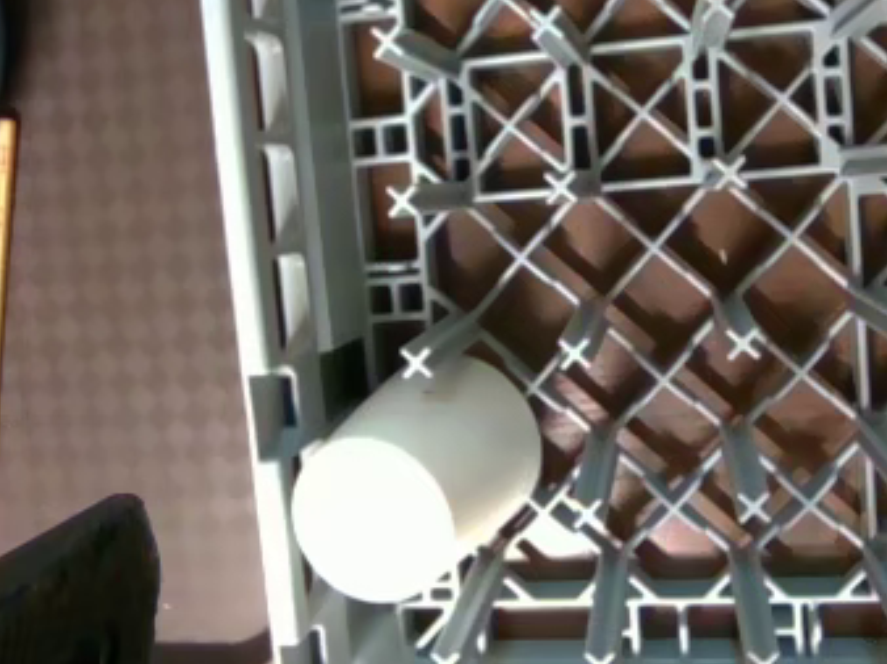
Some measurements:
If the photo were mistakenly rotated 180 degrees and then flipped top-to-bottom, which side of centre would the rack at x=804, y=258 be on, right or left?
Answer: Left.
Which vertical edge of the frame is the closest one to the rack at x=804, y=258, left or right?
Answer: Right.
